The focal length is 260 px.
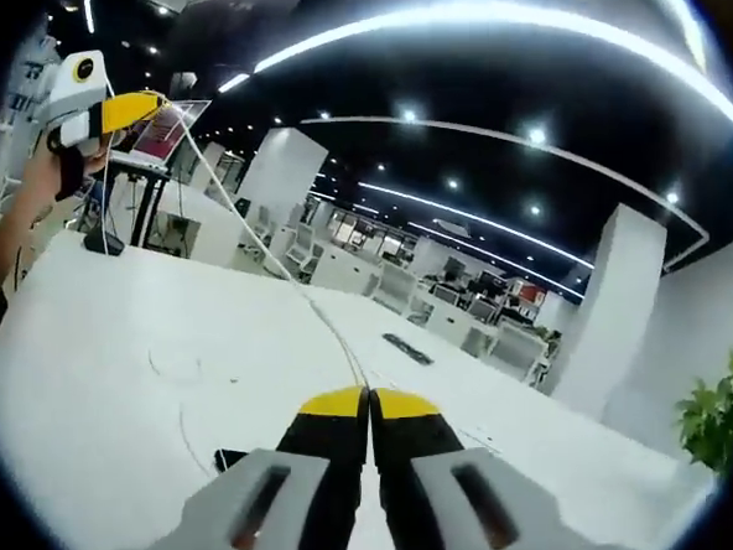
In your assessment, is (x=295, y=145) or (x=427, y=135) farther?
(x=295, y=145)

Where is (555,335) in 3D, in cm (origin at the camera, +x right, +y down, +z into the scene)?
(330.8, 105.5, 363.2)

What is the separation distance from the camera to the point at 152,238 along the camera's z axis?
174.5cm

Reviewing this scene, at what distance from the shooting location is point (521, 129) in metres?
2.17

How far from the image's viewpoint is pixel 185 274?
0.46 meters

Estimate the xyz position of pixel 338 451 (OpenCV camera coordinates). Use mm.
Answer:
(-9, 54, 66)

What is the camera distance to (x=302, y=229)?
3.51m

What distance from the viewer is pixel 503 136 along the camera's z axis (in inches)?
89.61

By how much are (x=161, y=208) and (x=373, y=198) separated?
396.9 centimetres

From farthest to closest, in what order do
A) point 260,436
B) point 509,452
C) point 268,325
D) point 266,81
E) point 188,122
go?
point 266,81, point 188,122, point 268,325, point 509,452, point 260,436

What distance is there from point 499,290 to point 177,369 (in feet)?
16.18

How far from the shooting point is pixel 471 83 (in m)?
1.95

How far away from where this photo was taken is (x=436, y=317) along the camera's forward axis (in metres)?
2.28

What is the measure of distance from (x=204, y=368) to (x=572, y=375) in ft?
8.74

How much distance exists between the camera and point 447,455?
0.06 metres

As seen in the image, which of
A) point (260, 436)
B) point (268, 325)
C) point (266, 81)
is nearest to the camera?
point (260, 436)

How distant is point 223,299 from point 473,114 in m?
3.08

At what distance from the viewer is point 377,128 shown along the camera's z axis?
375.5cm

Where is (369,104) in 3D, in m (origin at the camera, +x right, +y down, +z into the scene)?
(0.037, -2.371, 3.092)

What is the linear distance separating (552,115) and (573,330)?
2.21 meters

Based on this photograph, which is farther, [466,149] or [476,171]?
[476,171]

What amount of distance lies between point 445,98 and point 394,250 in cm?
274.4

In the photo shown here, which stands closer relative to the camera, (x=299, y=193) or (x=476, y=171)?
(x=476, y=171)
